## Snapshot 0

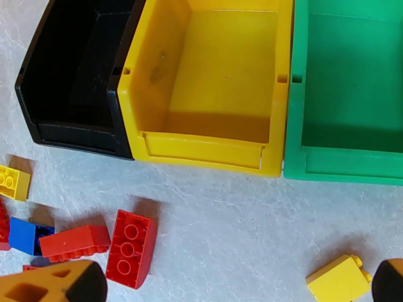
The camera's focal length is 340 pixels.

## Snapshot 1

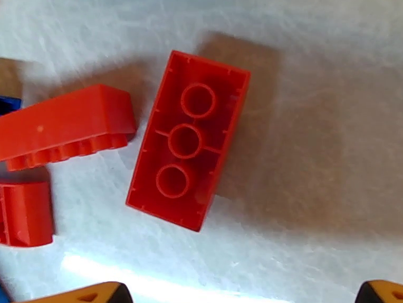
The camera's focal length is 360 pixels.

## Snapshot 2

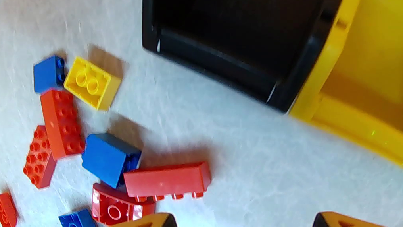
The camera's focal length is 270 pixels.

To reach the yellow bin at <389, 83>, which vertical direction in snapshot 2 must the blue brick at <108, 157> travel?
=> Up.
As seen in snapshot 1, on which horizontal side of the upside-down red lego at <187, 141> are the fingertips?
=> Right.
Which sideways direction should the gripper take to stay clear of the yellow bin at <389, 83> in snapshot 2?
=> Left.
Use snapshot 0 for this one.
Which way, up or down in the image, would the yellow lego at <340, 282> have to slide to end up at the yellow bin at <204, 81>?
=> Up.
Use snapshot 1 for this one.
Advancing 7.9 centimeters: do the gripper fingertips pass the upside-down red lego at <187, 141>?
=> Yes.
